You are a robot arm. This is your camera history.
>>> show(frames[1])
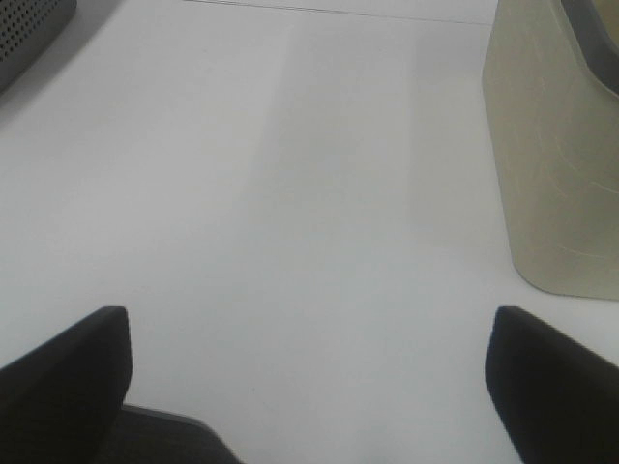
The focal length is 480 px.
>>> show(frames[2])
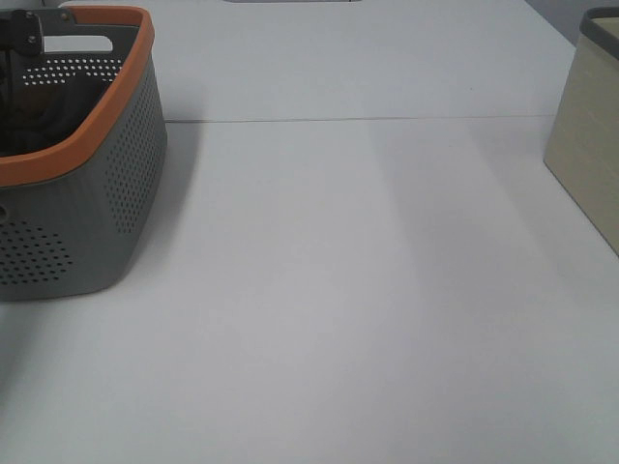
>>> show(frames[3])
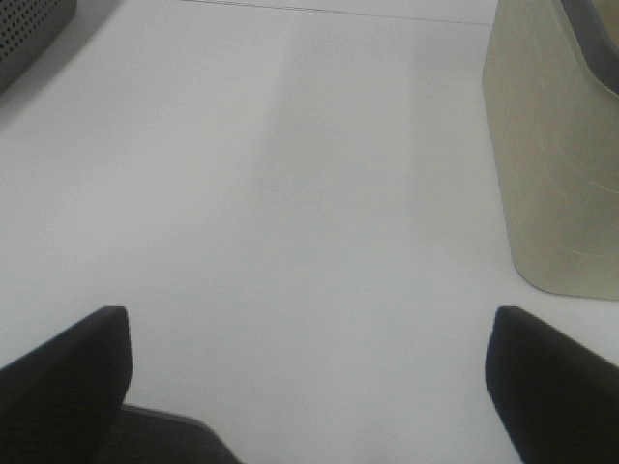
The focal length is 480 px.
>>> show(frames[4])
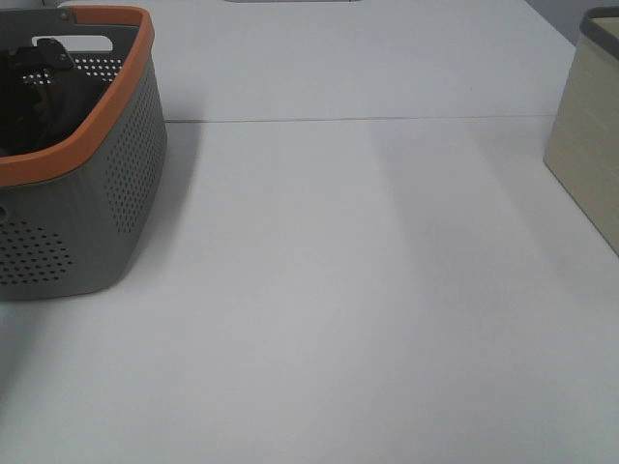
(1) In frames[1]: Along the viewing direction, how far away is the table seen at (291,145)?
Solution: 52.0 cm from the camera.
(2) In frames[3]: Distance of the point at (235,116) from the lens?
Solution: The point at (235,116) sits about 55.3 cm away.
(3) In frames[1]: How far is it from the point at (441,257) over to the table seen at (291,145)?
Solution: Estimated: 20.1 cm.
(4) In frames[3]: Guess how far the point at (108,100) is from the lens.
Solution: It's 57.6 cm away.
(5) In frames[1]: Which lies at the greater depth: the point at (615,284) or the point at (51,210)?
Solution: My answer is the point at (51,210).
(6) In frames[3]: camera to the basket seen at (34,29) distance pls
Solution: It's about 61.5 cm away.
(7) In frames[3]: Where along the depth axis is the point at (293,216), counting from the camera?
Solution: Roughly 45.6 cm.
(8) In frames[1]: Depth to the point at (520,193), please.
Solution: It's roughly 40.2 cm from the lens.
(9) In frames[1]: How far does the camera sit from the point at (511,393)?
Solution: That's 11.0 cm.
